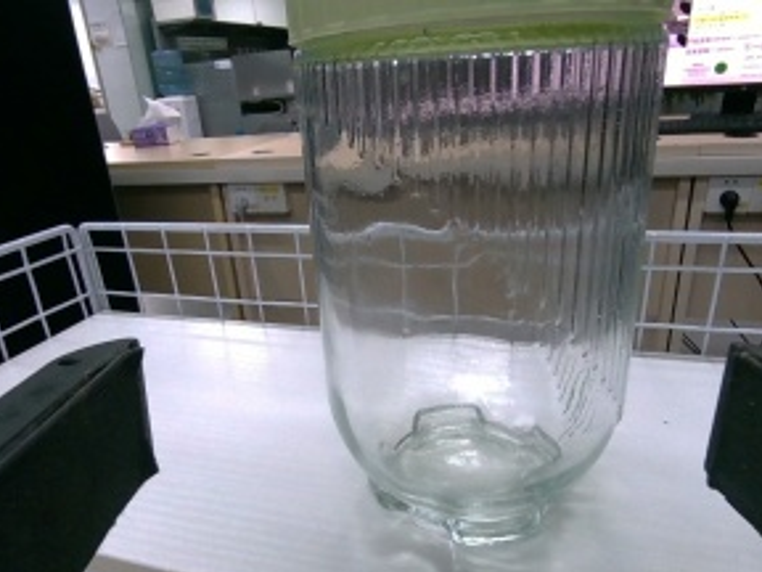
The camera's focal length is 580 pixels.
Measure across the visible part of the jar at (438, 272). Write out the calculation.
Physical size ≈ 7.4 cm
Edge pixels: (318, 272), (641, 272)
Size in pixels = 641 - 318 = 323 px
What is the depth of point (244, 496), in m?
0.17
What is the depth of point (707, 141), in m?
1.25
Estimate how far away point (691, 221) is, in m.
1.31
